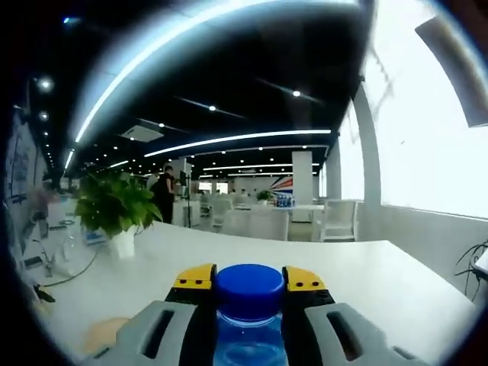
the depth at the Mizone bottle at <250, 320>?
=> Approximately 6.4 cm.
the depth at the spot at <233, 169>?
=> Approximately 509.0 cm.
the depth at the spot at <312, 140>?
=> Approximately 430.9 cm.
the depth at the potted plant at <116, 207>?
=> Approximately 39.3 cm.
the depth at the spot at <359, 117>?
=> Approximately 183.3 cm.
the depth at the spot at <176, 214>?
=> Approximately 366.3 cm.
